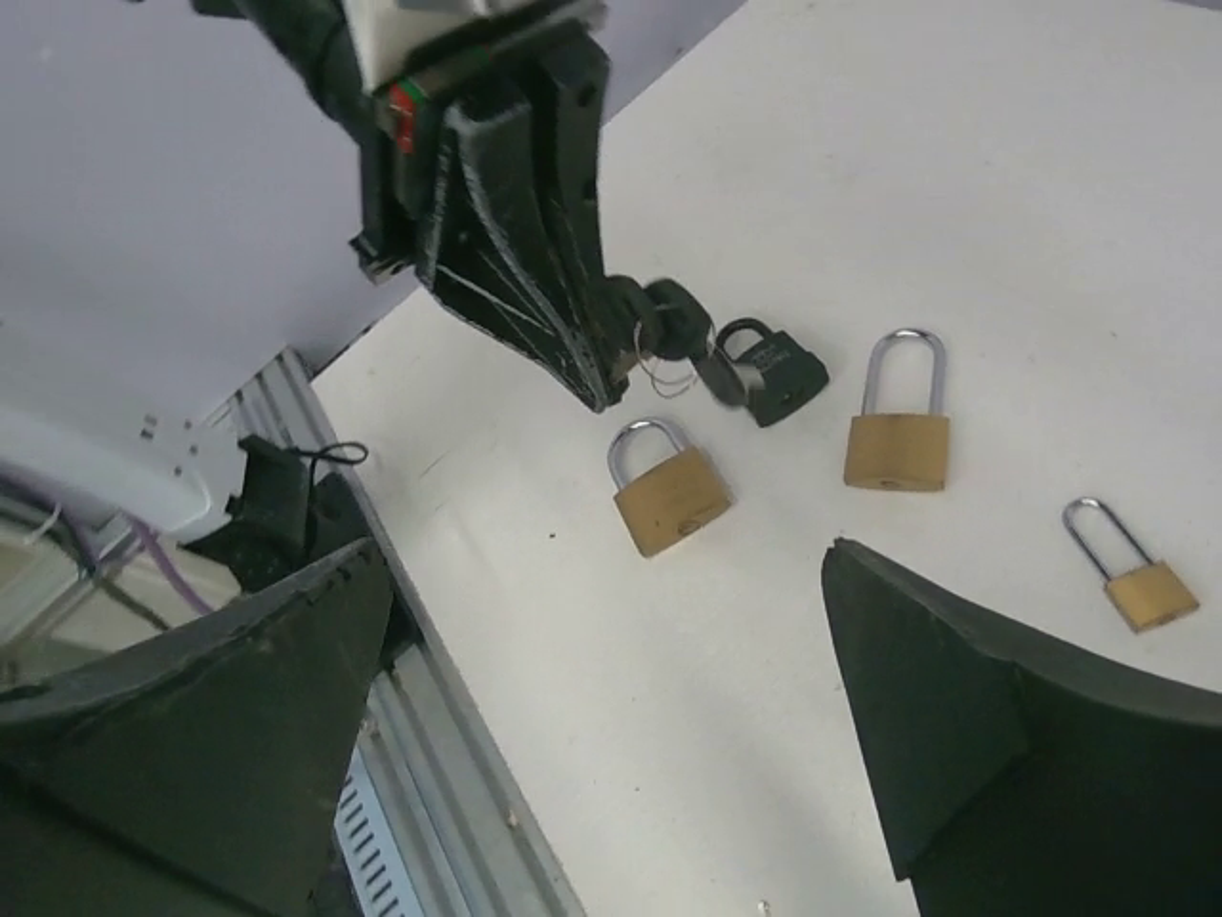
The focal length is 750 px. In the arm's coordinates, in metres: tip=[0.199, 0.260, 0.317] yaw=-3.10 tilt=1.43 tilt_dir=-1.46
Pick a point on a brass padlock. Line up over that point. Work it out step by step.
Brass padlock: pixel (898, 449)
Going straight down, the gripper lands at: (846, 768)
Offset right in the picture ≈ 0.058 m
Offset up in the picture ≈ 0.173 m
Picture right, in the arm's axes = (cos(yaw), sin(yaw)) = (cos(-3.10), sin(-3.10)) = (-0.999, -0.042)
Picture up, in the arm's axes = (-sin(yaw), cos(yaw)) = (0.042, -0.999)
Move = offset right * picture right + offset up * picture up = 0.058 * (-0.999, -0.042) + 0.173 * (0.042, -0.999) = (-0.051, -0.175) m
Target = tip + move = (0.199, 0.260) + (-0.051, -0.175) = (0.148, 0.085) m
Distance to move = sqrt((-0.051)^2 + (-0.175)^2) = 0.182 m
Lined up already (within 0.02 m)? 0.182 >= 0.02, so no
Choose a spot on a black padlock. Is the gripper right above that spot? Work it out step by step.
Black padlock: pixel (791, 371)
Going straight down, the gripper lands at: (846, 768)
Offset right in the picture ≈ 0.004 m
Offset up in the picture ≈ 0.241 m
Picture right, in the arm's axes = (cos(yaw), sin(yaw)) = (cos(-3.10), sin(-3.10)) = (-0.999, -0.042)
Picture up, in the arm's axes = (-sin(yaw), cos(yaw)) = (0.042, -0.999)
Move = offset right * picture right + offset up * picture up = 0.004 * (-0.999, -0.042) + 0.241 * (0.042, -0.999) = (0.006, -0.241) m
Target = tip + move = (0.199, 0.260) + (0.006, -0.241) = (0.205, 0.019) m
Distance to move = sqrt(0.006^2 + (-0.241)^2) = 0.241 m
Lined up (within 0.02 m)? 0.241 >= 0.02, so no
